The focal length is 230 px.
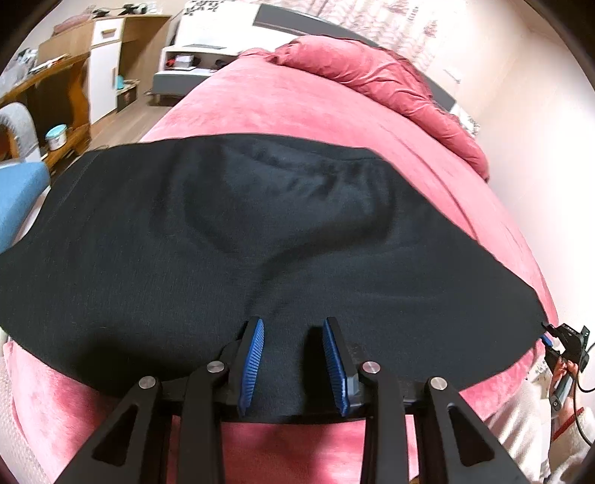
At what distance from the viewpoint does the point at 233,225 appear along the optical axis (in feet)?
0.470

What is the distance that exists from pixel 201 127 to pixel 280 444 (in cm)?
34.5

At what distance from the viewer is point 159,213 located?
0.419 feet

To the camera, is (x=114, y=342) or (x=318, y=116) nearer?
(x=114, y=342)

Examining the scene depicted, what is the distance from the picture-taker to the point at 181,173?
0.495 ft

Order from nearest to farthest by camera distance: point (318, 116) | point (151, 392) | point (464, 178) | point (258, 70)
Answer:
point (151, 392) → point (318, 116) → point (258, 70) → point (464, 178)

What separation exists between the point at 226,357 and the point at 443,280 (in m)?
0.200

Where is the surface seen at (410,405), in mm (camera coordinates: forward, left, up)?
(57, -40, -55)

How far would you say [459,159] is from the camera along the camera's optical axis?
1042mm

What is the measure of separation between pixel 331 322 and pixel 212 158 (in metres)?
0.151

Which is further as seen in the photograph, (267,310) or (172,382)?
(267,310)

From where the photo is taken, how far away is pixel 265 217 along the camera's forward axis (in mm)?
157

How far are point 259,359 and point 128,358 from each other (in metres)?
0.066

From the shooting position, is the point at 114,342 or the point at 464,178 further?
the point at 464,178

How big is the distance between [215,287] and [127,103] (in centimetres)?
187.4

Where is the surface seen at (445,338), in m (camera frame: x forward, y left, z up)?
(0.146, -0.121, -0.074)

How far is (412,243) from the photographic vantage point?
7.80 inches

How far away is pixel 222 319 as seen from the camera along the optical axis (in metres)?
0.107

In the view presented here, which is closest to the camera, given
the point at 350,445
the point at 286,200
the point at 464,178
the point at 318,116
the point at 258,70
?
the point at 350,445

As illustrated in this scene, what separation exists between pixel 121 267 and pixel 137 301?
0.023m

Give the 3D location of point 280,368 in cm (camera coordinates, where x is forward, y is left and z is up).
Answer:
(10.3, 0.9, -6.3)

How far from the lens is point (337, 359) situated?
0.078 meters

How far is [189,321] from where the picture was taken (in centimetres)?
10.0
